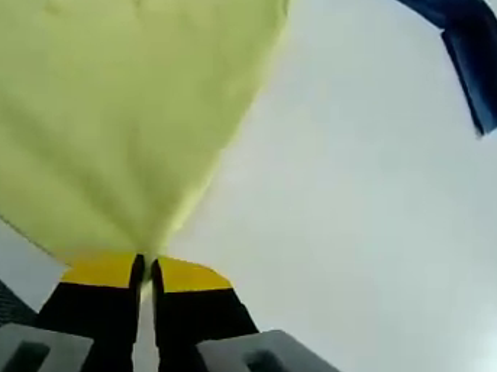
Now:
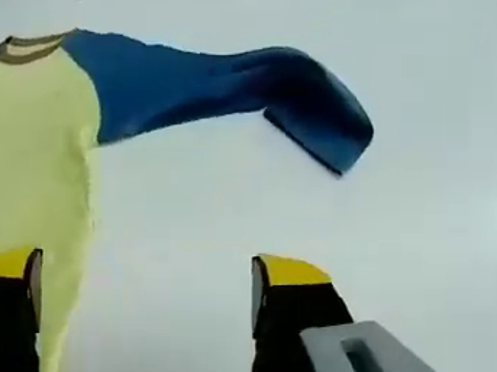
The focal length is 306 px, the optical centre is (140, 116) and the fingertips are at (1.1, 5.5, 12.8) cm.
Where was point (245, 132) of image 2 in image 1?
[422, 40]
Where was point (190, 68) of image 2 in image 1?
out of view
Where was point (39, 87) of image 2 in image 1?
out of view
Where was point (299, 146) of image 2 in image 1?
[460, 86]
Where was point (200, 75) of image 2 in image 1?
out of view
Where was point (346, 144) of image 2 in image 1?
[488, 110]
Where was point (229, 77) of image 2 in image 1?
out of view
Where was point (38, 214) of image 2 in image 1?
out of view
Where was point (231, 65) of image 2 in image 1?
out of view
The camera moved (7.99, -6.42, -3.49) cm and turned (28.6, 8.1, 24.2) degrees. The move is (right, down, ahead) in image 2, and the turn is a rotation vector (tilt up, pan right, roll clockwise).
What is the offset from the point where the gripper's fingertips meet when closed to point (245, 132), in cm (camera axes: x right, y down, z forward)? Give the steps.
In image 1: (422, 40)
Lens distortion: too large to triangulate
Estimated depth ≈ 23.9 cm
Right of the camera ≈ 8.6 cm
Down from the camera ≈ 1.3 cm
From the fingertips = (right, down, depth) - fingertips = (8.6, 1.3, 23.9) - (1.1, 5.5, 12.8) = (7.5, -4.2, 11.1) cm
Between the fingers? no
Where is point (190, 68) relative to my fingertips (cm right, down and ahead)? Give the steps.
In image 1: out of view, so can't triangulate
Estimated depth ≈ 30.0 cm
Right of the camera = (x - centre x) × depth / focal length = (190 - 140) × 30.0 / 306 = 4.9 cm
Down from the camera = (y - centre y) × depth / focal length = (68 - 116) × 30.0 / 306 = -4.7 cm
From the fingertips = (right, down, depth) - fingertips = (4.9, -4.7, 30.0) - (1.1, 5.5, 12.8) = (3.8, -10.2, 17.2) cm
Between the fingers? no
